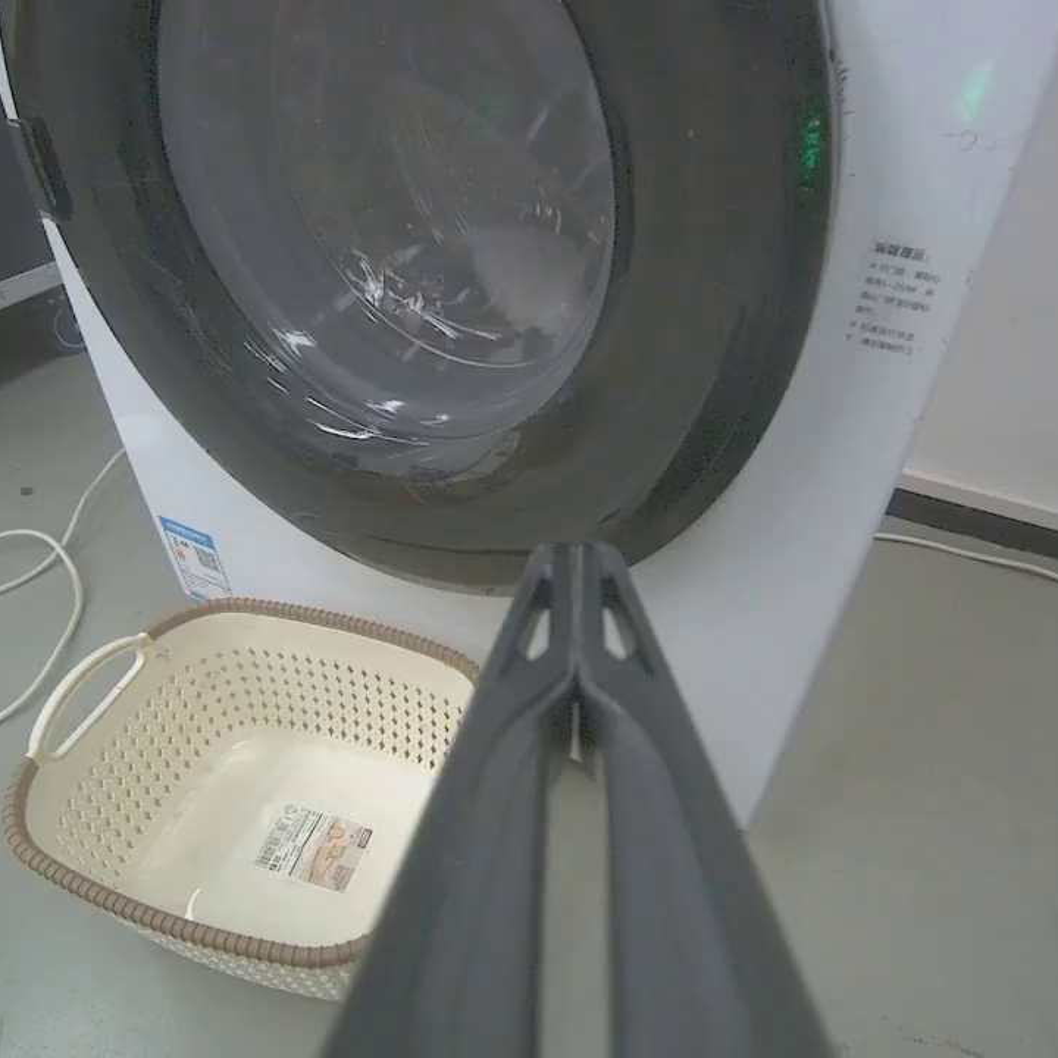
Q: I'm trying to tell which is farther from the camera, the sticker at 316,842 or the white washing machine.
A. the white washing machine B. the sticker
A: B
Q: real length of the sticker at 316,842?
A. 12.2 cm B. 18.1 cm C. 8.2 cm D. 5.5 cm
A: C
